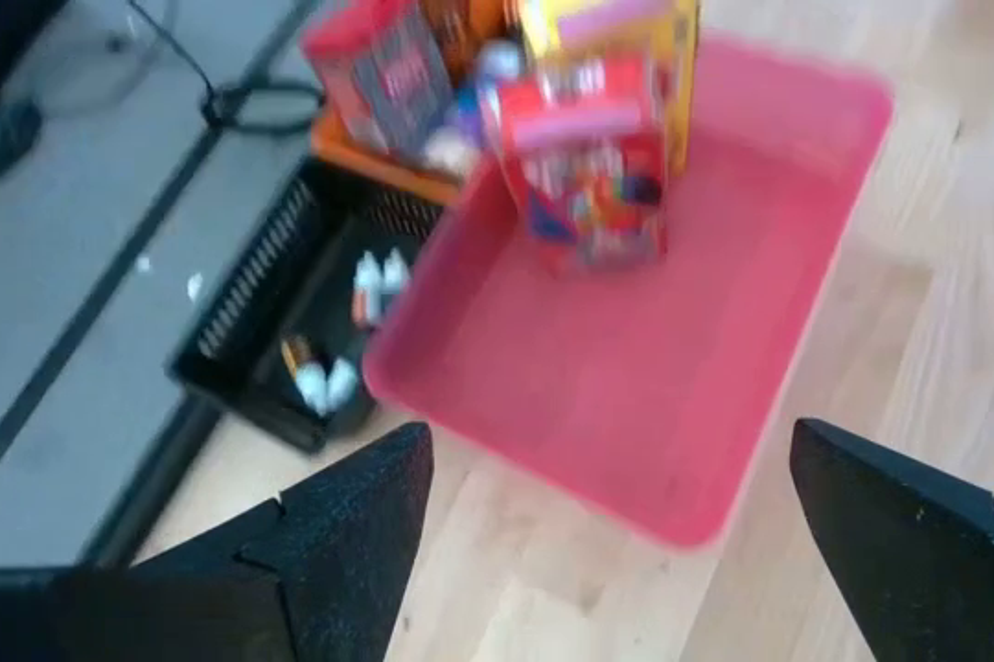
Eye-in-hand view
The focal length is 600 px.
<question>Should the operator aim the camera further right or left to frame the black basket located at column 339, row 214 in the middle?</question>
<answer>Left.</answer>
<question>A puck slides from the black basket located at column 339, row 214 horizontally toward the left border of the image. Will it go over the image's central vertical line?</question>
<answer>No.</answer>
